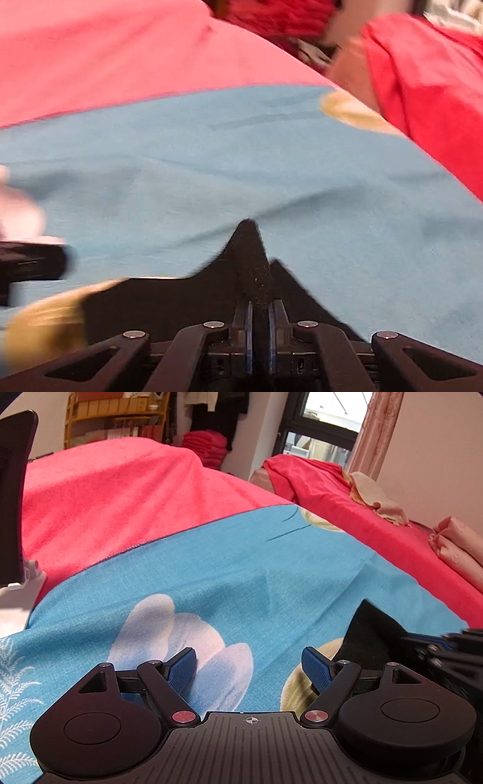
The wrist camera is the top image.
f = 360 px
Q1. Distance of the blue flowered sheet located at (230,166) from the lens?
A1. 11.4 inches

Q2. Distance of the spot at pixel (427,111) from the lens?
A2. 28.4 inches

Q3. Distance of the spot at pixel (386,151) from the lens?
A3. 13.2 inches

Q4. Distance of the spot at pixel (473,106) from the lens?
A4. 25.1 inches

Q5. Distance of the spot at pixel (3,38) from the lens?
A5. 15.2 inches

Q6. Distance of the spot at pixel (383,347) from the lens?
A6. 3.0 inches

